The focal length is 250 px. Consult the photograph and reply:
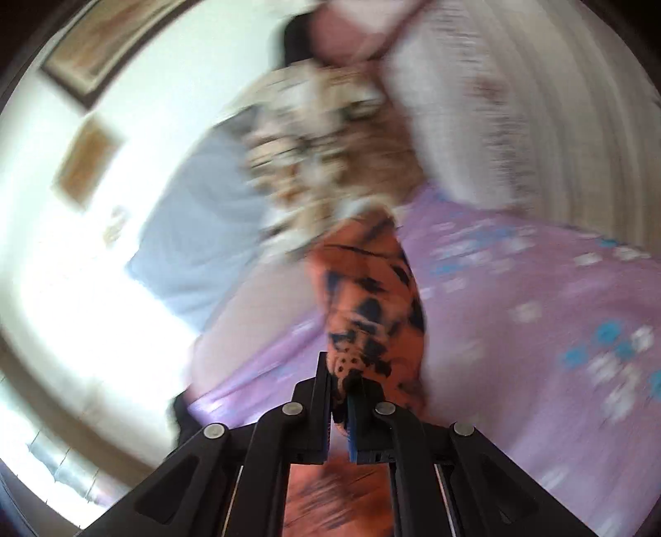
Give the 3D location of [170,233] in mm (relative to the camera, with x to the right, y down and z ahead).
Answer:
(-480, -169, 614)

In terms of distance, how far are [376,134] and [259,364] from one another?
0.559m

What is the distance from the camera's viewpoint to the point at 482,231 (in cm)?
34.0

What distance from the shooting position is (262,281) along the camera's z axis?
0.577 metres

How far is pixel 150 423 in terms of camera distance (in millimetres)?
893

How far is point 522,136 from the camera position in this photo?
0.223 m

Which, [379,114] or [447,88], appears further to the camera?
[379,114]

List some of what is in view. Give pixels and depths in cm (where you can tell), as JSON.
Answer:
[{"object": "grey pillow", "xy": [198, 231], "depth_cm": 62.4}, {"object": "striped pillow", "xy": [537, 116]}]

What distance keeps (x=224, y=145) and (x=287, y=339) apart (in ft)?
1.834

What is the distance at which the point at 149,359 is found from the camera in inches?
31.59

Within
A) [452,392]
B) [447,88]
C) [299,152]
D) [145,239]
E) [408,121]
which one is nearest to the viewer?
[452,392]

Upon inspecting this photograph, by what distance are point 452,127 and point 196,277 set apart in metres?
0.711

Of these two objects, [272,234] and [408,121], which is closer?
[408,121]

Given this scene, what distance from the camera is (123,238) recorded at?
65.1 cm

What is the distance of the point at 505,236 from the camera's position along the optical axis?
29.8 cm

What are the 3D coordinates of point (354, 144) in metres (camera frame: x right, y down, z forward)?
(0.039, -0.297, 0.452)

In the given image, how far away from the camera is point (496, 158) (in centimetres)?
28.5

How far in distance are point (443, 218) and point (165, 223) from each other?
2.394 ft
